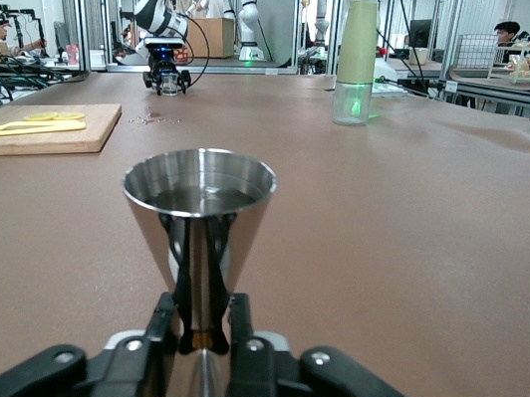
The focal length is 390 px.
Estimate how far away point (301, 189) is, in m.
0.43
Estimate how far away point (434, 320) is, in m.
0.23
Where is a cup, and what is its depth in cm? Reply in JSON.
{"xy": [352, 98], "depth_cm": 74.7}
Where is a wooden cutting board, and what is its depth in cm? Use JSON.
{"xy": [102, 115], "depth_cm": 72.3}
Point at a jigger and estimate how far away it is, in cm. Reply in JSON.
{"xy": [197, 200], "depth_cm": 14.4}
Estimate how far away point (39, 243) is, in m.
0.30
